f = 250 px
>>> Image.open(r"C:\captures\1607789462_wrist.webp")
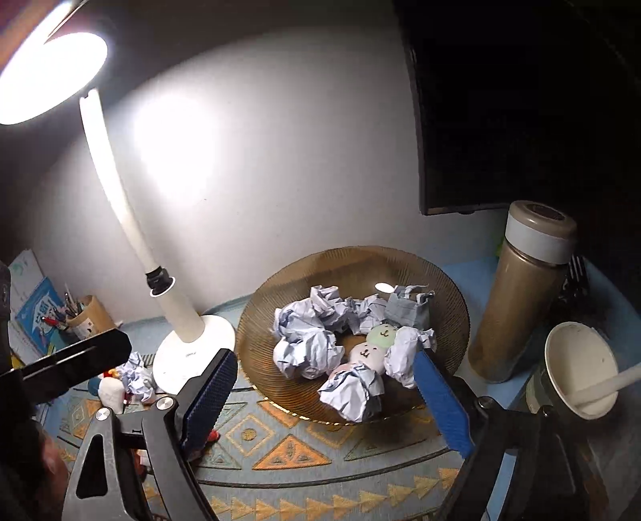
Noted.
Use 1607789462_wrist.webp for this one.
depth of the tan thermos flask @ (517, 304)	17.1 centimetres
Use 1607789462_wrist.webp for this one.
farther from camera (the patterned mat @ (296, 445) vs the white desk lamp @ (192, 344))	the white desk lamp
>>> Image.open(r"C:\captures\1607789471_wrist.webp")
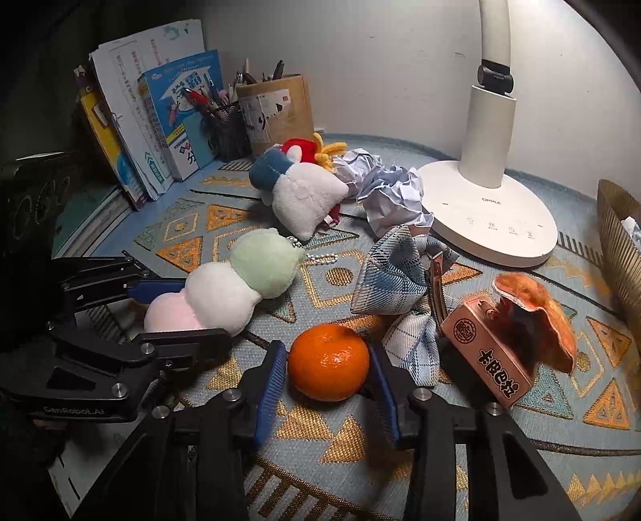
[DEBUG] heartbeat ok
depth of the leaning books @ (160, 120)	25.0 centimetres
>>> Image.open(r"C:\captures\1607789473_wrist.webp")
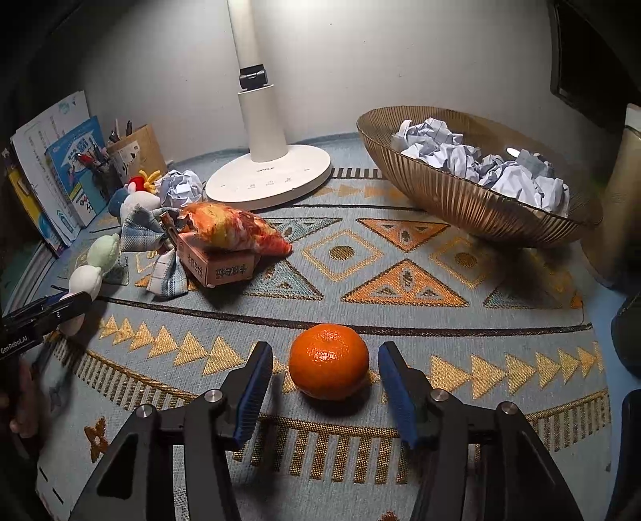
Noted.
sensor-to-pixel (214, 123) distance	31.8 centimetres
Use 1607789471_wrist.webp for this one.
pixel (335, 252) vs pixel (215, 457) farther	pixel (335, 252)
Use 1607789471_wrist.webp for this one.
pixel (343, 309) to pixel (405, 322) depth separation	4.0 centimetres
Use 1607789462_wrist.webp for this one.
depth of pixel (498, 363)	21.1 centimetres
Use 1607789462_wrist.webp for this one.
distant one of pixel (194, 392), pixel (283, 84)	pixel (283, 84)
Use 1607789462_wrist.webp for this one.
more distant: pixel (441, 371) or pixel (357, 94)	pixel (357, 94)
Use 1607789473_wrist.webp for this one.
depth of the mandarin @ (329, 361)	10.0 centimetres
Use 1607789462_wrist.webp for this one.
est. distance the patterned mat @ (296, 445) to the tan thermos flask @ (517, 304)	26.2 centimetres
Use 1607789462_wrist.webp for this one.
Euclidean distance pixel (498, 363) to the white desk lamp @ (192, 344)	42.4 centimetres
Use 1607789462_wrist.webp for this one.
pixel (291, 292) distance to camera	37.1 centimetres
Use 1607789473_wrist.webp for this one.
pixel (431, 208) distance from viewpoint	16.6 centimetres
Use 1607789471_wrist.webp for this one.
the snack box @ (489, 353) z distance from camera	9.1 centimetres
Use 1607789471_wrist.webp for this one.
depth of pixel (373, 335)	14.1 centimetres
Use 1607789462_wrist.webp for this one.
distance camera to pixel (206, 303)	41.4 centimetres
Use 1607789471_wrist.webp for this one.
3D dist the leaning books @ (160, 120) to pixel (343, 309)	37.8 centimetres
